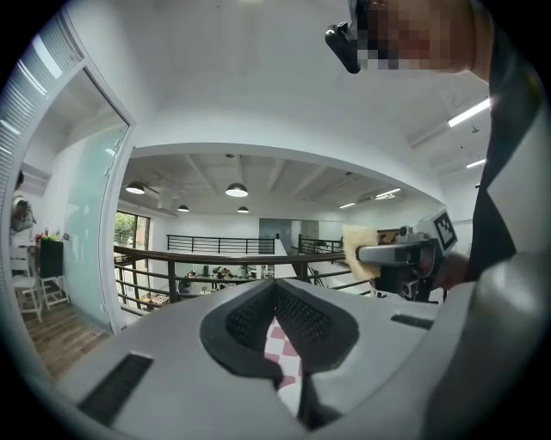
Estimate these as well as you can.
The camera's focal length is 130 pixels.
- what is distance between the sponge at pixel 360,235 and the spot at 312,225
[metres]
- Estimated: 7.328 m.
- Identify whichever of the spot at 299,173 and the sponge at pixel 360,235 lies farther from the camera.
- The spot at 299,173 is further away.
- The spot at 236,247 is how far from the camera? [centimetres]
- Roughly 651.3 cm from the viewpoint.
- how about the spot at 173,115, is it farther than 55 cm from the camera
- yes
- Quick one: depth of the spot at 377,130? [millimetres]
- I'd say 1809 mm.
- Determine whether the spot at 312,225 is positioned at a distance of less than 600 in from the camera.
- yes
